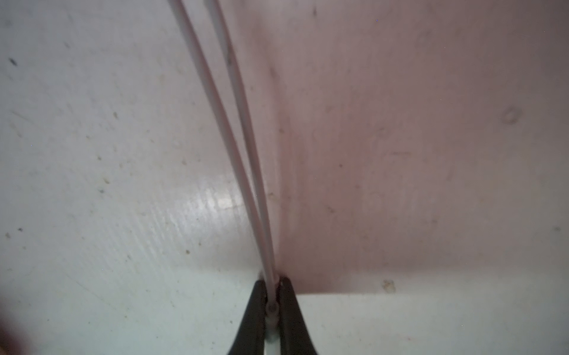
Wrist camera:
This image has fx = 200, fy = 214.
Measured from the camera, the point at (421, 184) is 6.8 centimetres away.
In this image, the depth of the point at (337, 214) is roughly 7.7 centimetres.
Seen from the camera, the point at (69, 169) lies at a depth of 8.5 centimetres.
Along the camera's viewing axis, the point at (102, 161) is 8.1 centimetres out.
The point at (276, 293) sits 8.5 centimetres from the camera.
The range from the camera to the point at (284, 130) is 6.7 centimetres.
